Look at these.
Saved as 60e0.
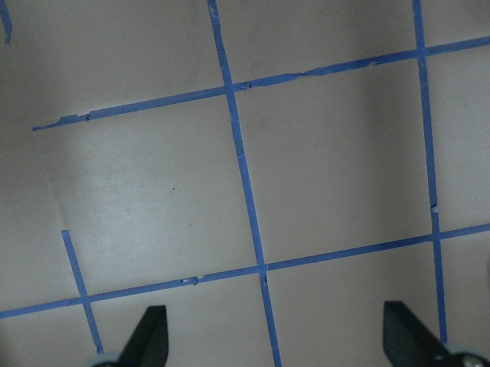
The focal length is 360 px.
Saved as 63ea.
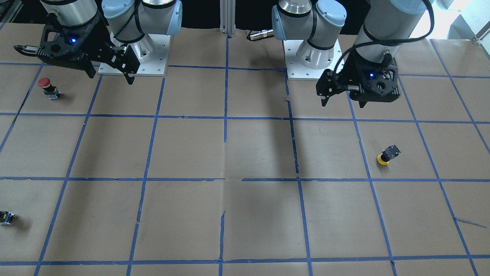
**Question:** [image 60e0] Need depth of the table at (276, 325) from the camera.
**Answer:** approximately 50.3cm

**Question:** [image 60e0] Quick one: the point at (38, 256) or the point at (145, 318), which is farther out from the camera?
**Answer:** the point at (38, 256)

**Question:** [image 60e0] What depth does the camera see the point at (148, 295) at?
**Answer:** approximately 49.1cm

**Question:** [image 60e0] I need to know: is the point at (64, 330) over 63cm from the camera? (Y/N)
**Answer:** N

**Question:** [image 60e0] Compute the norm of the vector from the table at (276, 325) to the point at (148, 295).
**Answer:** approximately 18.4cm

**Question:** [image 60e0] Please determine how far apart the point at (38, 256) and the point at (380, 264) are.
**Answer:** approximately 46.3cm

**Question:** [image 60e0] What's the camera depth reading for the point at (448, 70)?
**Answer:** approximately 43.8cm

